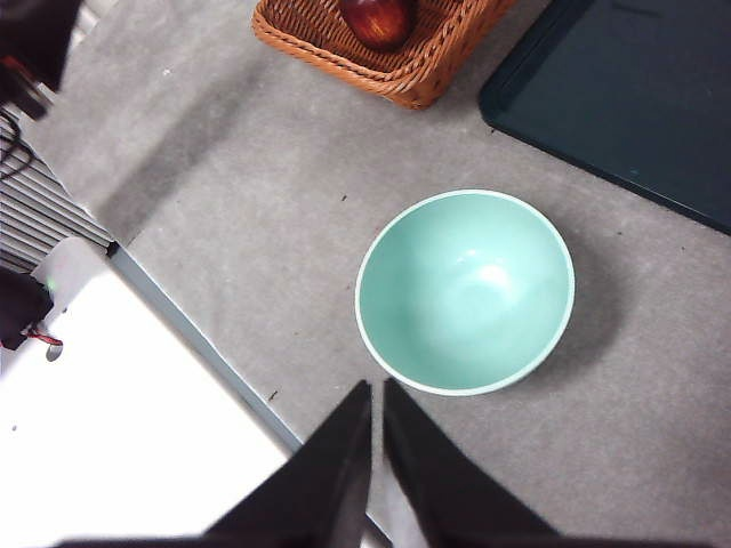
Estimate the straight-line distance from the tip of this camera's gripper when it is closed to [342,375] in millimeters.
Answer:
228

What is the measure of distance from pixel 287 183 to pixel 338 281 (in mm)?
110

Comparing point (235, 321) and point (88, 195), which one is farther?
point (88, 195)

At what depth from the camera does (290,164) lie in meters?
0.438

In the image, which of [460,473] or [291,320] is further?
[291,320]

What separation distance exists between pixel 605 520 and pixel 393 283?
0.171 m

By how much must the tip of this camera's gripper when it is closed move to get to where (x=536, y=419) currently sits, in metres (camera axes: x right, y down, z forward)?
(0.090, 0.054, 0.169)

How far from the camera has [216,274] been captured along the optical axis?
16.60 inches

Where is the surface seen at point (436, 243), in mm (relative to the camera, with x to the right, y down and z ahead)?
(40, -19, 333)

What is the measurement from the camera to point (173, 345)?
16.11 inches

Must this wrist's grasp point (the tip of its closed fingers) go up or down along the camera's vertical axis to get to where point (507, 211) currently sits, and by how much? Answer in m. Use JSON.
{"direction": "up", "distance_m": 0.065}

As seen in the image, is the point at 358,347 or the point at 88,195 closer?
the point at 358,347

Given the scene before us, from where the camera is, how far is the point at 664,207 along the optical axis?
12.22 inches

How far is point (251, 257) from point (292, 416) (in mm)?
136

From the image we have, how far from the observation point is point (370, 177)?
402 millimetres

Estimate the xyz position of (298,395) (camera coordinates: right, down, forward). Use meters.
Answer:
(-0.052, 0.084, 0.352)

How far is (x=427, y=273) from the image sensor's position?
338 mm

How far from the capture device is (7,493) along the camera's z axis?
0.411 meters

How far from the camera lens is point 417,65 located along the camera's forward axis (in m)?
0.344

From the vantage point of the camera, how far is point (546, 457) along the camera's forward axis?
0.283 meters

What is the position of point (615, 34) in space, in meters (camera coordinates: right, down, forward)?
(0.170, -0.168, 0.365)

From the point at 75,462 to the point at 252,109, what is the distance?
33.4cm

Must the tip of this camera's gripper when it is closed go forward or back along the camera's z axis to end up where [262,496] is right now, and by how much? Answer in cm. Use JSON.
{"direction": "back", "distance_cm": 4.8}

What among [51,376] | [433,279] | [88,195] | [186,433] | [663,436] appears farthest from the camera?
[88,195]

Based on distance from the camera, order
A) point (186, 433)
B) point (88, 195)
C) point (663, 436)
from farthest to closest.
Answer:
1. point (88, 195)
2. point (186, 433)
3. point (663, 436)

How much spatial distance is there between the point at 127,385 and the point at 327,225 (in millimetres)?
203

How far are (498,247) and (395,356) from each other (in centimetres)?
9.7
